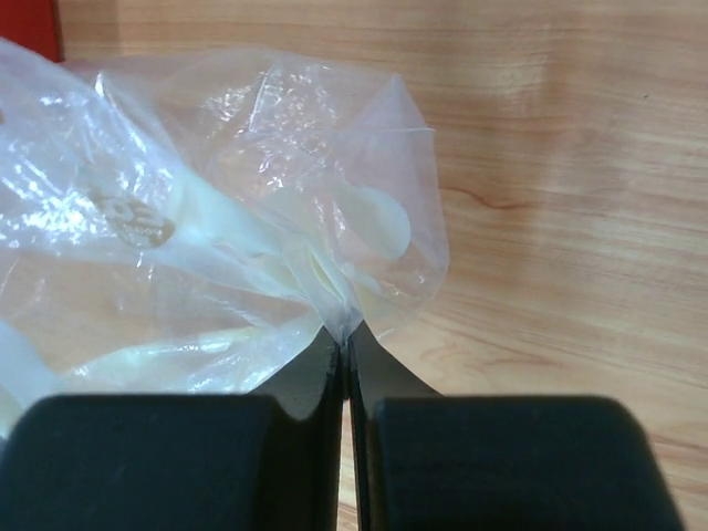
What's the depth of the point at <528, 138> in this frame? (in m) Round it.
0.15
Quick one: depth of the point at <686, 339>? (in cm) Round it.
15
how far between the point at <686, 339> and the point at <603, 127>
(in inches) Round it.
3
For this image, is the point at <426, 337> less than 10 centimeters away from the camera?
No.
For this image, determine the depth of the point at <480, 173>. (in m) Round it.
0.16
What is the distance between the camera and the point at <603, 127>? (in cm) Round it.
14
